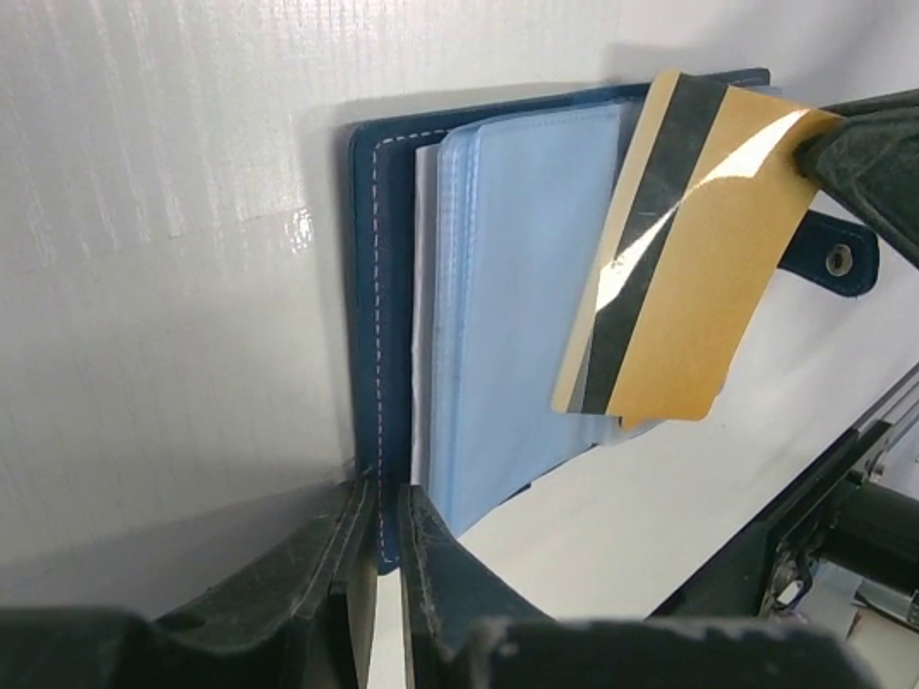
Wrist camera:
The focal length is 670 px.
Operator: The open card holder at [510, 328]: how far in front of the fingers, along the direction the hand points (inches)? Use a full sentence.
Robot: For the fingertips to be even with the open card holder at [510, 328], the arm must advance 1.2 in.
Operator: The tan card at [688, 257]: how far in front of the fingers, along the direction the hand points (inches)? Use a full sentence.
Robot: For the fingertips to be even with the tan card at [688, 257], the arm must advance 2.3 in.
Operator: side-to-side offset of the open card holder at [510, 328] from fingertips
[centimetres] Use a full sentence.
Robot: The side offset from the fingertips to the open card holder at [510, 328] works out to 2.8 cm right.
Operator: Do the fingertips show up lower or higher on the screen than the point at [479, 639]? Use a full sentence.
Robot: The fingertips are higher in the photo.
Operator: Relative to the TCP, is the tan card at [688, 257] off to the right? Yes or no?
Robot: yes
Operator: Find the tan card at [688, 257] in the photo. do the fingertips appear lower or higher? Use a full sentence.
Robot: In the photo, the fingertips appear lower than the tan card at [688, 257].
